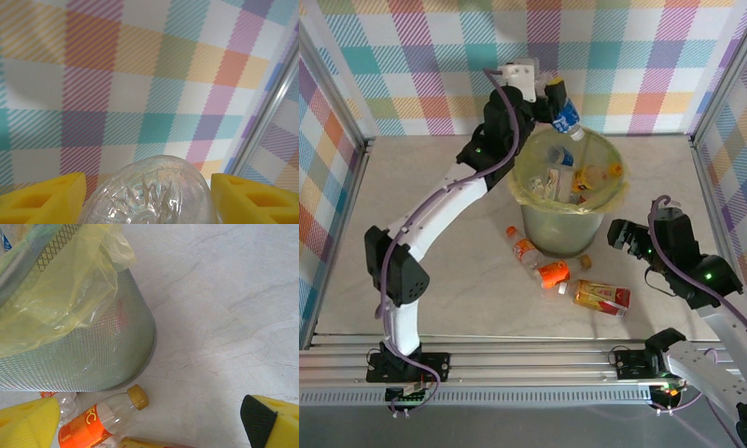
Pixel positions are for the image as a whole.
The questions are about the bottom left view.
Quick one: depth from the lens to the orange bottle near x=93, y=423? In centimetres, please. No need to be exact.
28 cm
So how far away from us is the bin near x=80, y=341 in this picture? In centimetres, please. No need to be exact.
17 cm
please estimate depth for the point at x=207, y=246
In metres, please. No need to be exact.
0.40 m
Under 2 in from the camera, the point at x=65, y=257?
no
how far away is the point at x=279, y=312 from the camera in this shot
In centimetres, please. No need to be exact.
30 cm
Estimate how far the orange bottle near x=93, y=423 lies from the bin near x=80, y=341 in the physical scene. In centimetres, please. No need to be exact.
17 cm
